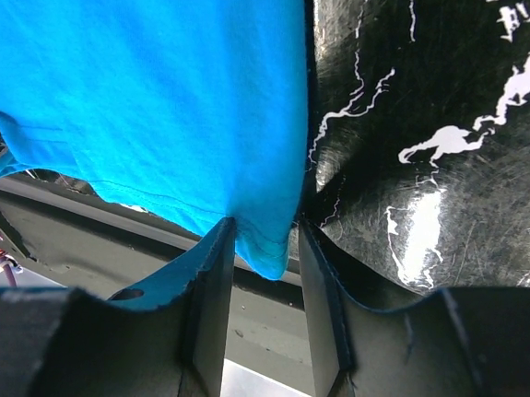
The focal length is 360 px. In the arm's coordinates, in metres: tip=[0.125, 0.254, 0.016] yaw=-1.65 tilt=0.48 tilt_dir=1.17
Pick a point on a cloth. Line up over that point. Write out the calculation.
Cloth: at (144, 78)
Spot straight below the gripper: (265, 226)
Offset right in the picture ≈ -0.048 m
Offset up in the picture ≈ 0.055 m
Picture right, in the arm's axes = (cos(yaw), sin(yaw)) = (cos(-1.65), sin(-1.65)) = (-0.079, -0.997)
Picture up, in the arm's axes = (-sin(yaw), cos(yaw)) = (0.997, -0.079)
Move = offset right × picture right + offset up × picture up = -0.048 × (-0.079, -0.997) + 0.055 × (0.997, -0.079) = (0.059, 0.044) m
New position = tip + move = (0.125, 0.254) + (0.059, 0.044) = (0.184, 0.298) m
Distance to move = √(0.059² + 0.044²) = 0.074 m
Lined up before moving (within 0.02 m)? 0.074 ≥ 0.02, so no
